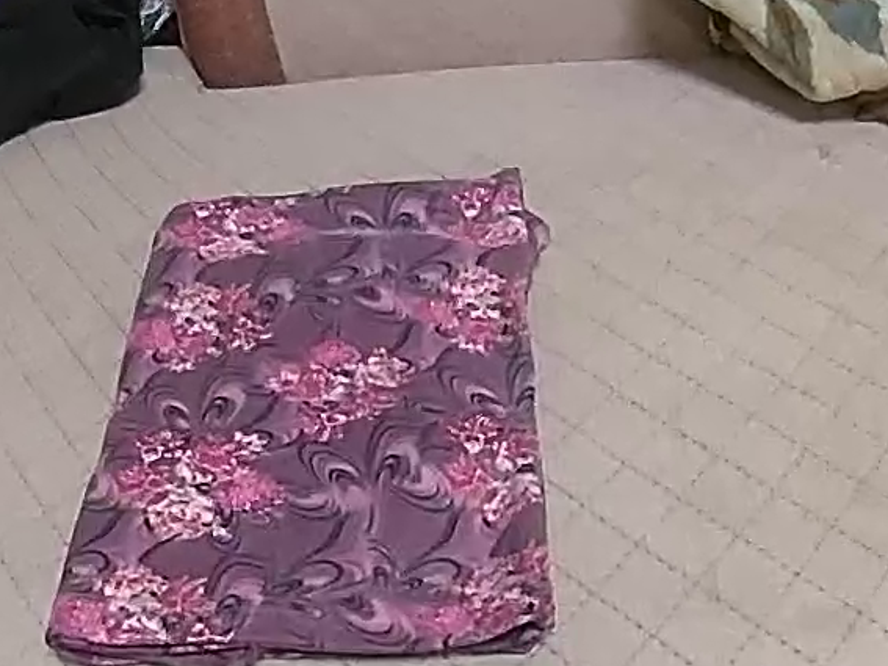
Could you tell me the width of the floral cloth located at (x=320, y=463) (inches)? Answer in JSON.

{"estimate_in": 8.2}

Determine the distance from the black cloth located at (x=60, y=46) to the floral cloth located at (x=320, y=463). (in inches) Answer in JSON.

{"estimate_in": 21.1}

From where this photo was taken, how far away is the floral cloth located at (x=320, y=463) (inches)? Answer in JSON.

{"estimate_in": 17.4}

